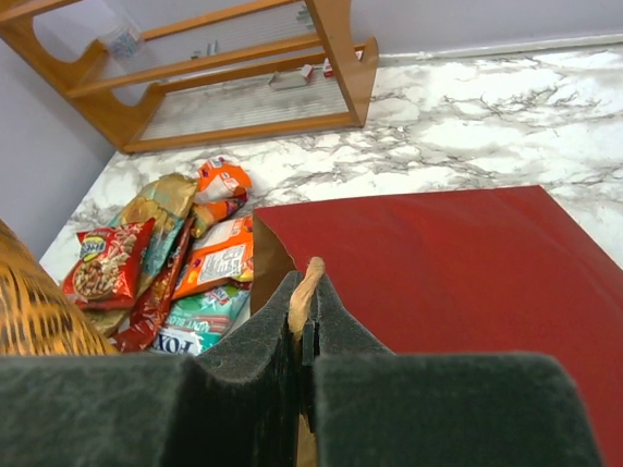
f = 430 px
please estimate depth for the surface at (70,281)
Report lengths in metres. No need to be exact. Tell me briefly. Answer: 0.56 metres or so.
please estimate depth for the surface at (8,177)
Report lengths in metres. No need to be exact. Tell me briefly. Answer: 0.75 metres or so.
please estimate depth for the surface at (69,228)
Report lengths in metres. No need to be exact. Tell me briefly. Answer: 0.79 metres or so.
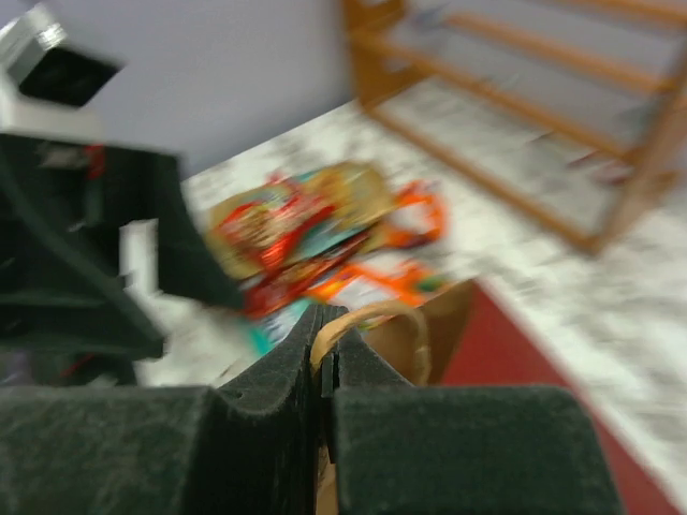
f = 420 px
please estimate depth for the surface at (463,490)
Report lengths in metres. No need to be exact. Tell me briefly. Answer: 0.03 metres or so.
please estimate depth for the surface at (655,318)
Report lengths in metres. No need to be exact. Tell me briefly. Answer: 0.45 metres or so.
please estimate depth for the surface at (269,136)
Report lengths in metres. No need to be exact. Tell me briefly. Answer: 0.82 metres or so.
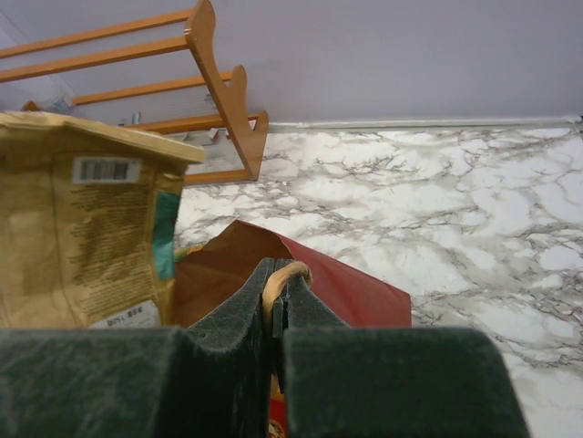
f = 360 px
please estimate depth for the surface at (365,402)
Report lengths in metres. No need to be exact. Tell me briefly. Answer: 0.03 metres or so.
please estimate depth for the surface at (57,99)
Report lengths in metres. No need to be exact. Tell me briefly. Answer: 0.69 metres or so.
please estimate depth for the surface at (330,125)
Report lengths in metres. No need to be exact. Tell me briefly. Answer: 0.77 metres or so.
